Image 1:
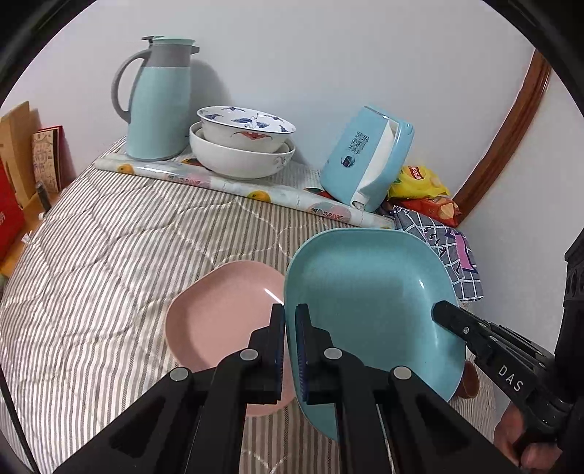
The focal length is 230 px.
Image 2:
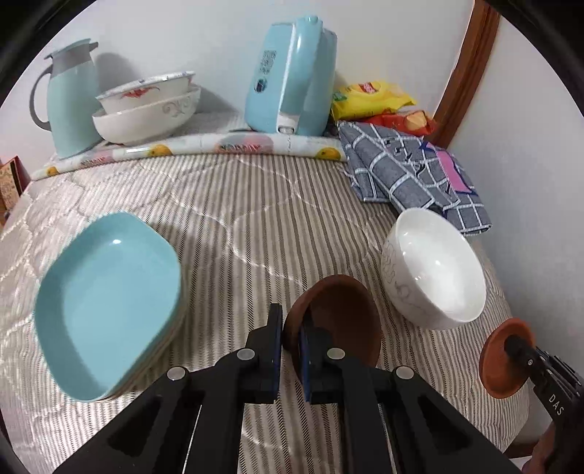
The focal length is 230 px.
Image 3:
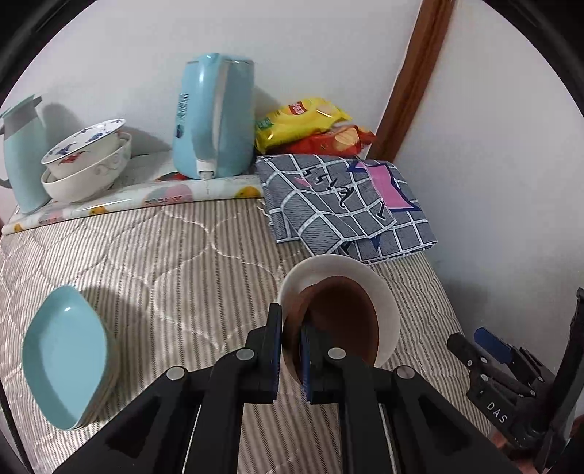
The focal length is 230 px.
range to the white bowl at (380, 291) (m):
0.218
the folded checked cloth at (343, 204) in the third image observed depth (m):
0.311
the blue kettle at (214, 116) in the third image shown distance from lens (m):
0.216
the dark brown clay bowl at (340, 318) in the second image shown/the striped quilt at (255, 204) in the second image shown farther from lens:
striped quilt
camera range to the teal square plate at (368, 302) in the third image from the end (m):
0.154
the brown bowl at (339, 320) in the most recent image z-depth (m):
0.138
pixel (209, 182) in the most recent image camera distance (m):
0.301
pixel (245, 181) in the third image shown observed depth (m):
0.315
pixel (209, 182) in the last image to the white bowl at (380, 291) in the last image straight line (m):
0.267
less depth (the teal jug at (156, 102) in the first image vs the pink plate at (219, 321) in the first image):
pink plate
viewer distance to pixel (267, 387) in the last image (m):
0.066
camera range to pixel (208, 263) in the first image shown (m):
0.263
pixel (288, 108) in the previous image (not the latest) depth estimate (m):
0.259
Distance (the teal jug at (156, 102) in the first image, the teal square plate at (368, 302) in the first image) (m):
0.416
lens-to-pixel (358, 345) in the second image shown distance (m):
0.131
